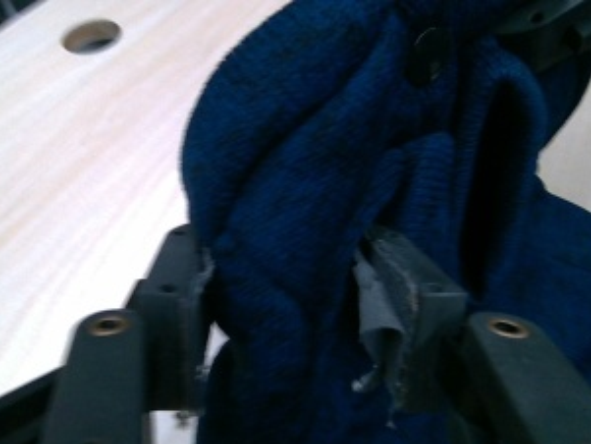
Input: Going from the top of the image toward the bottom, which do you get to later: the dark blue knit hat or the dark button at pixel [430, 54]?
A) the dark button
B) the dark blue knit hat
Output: B) the dark blue knit hat
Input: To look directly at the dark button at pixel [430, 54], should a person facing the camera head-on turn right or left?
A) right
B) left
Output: B) left
